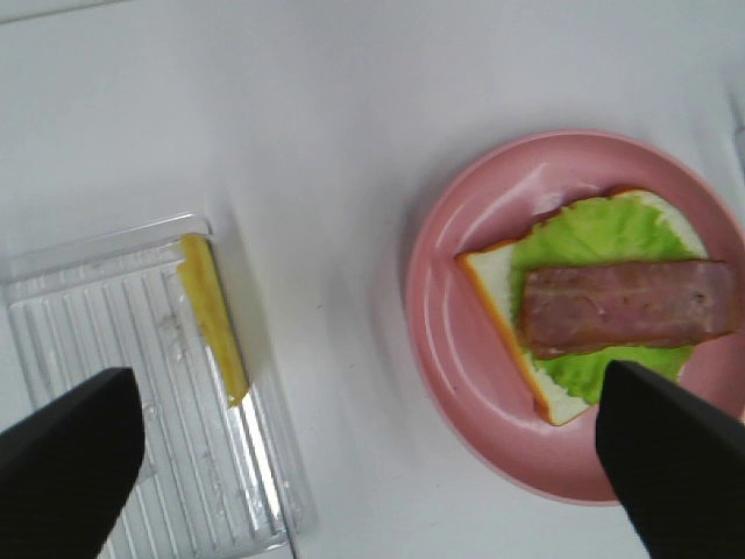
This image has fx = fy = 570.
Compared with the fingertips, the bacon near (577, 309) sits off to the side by 12 cm right.
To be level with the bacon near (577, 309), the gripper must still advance 18 cm.
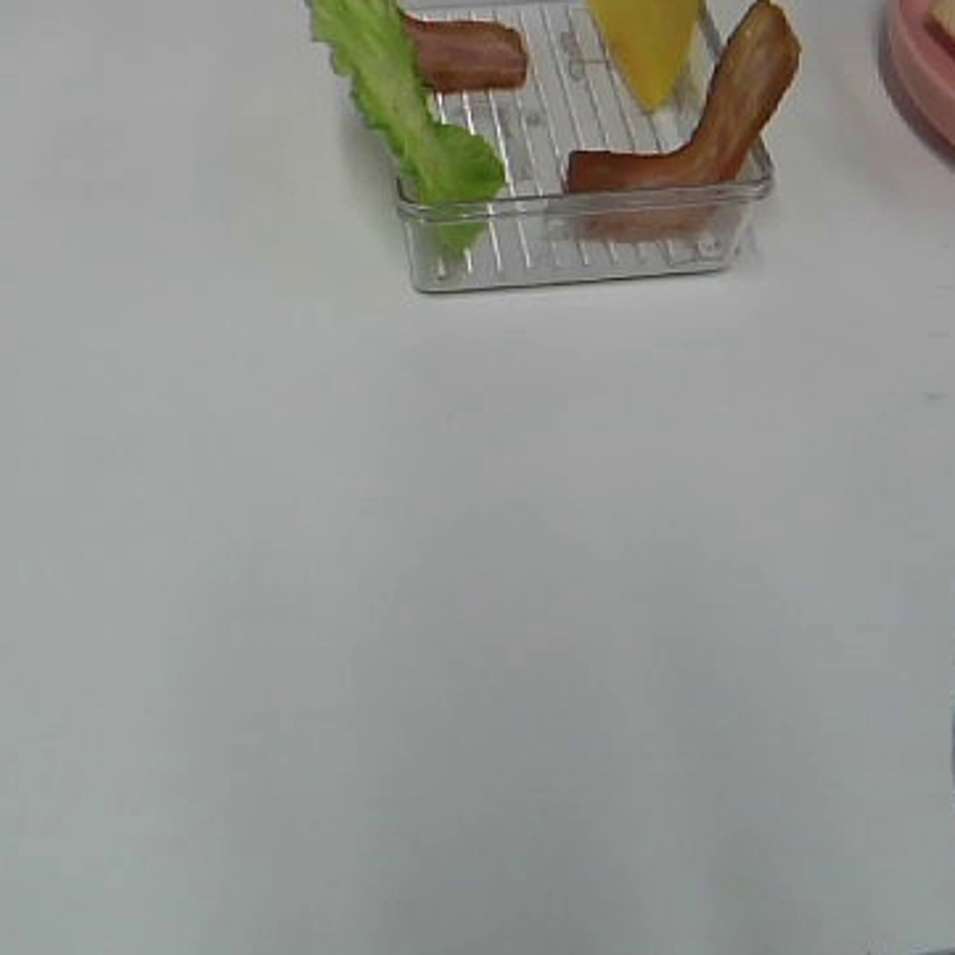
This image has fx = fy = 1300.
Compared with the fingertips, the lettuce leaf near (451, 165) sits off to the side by 1 cm right.
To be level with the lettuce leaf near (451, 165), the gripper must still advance 38 cm.
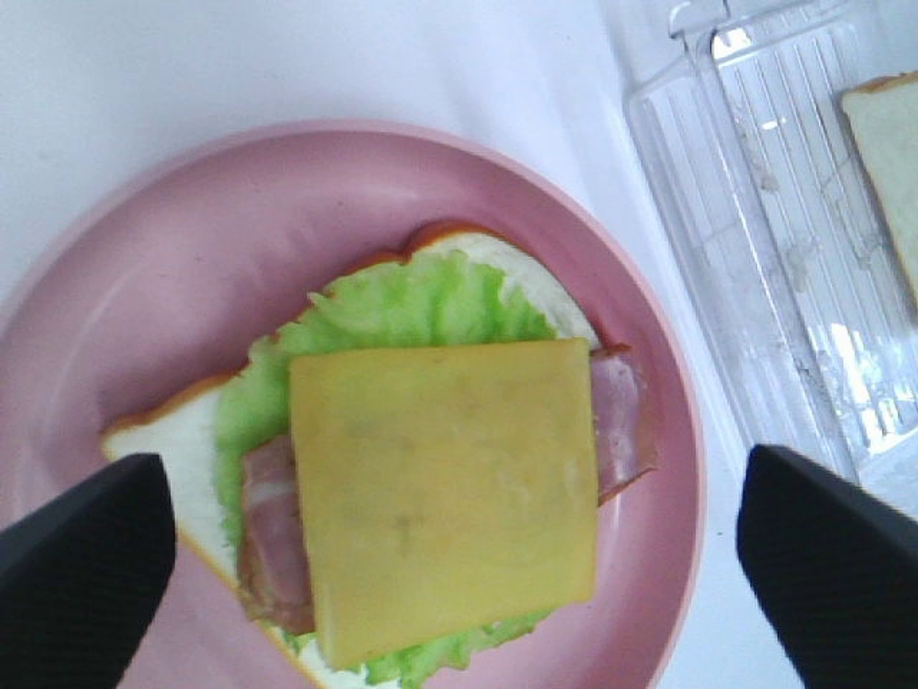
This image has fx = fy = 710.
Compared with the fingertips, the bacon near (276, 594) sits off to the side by 4 cm left.
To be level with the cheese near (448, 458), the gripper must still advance 6 cm.
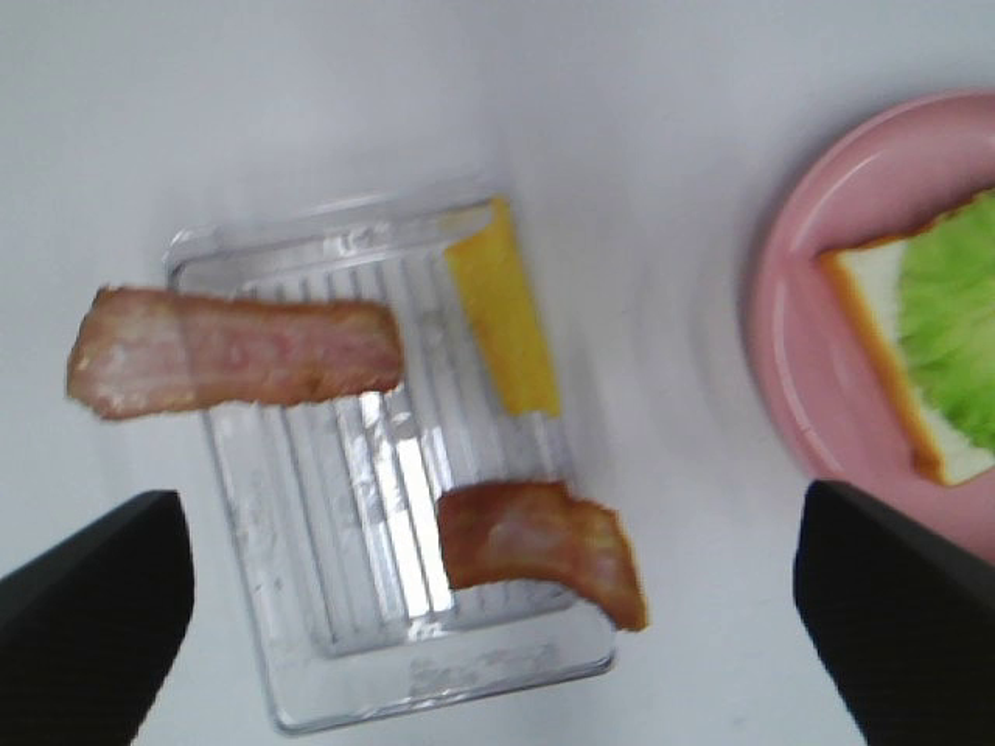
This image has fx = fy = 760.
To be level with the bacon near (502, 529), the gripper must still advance 18 cm.
